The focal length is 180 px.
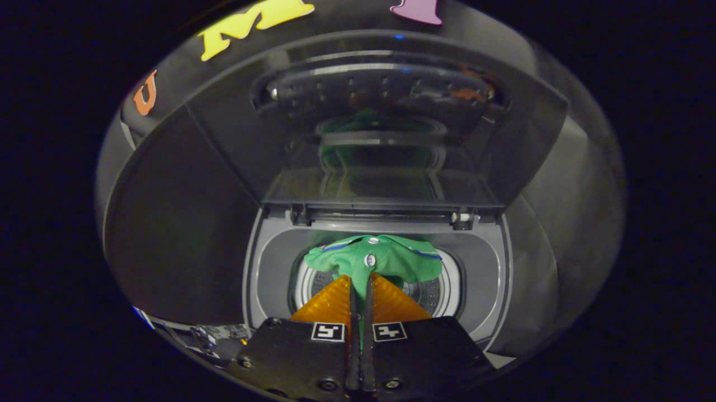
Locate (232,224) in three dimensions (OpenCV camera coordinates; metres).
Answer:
(-0.213, 0.039, 0.235)

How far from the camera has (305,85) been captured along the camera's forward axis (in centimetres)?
10.2

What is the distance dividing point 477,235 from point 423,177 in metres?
0.110

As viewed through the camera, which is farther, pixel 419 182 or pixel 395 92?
pixel 419 182

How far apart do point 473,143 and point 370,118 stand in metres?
0.097

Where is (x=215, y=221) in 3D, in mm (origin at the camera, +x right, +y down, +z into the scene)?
(-224, 31, 203)

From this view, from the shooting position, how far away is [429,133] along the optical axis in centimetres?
13.5

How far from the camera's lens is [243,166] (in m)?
0.190

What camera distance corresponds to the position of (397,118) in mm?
126

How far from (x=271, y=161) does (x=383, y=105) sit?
0.463ft

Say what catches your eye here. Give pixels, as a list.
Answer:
- green garment (373, 262)
- washing machine (268, 267)

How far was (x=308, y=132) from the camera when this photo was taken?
0.147 meters

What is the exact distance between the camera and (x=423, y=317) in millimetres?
75

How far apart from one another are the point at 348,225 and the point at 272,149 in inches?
5.18

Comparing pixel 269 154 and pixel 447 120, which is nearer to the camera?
pixel 447 120

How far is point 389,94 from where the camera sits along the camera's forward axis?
4.24 inches

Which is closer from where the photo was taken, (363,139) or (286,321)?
(286,321)

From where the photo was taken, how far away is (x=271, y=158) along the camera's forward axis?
0.586 ft
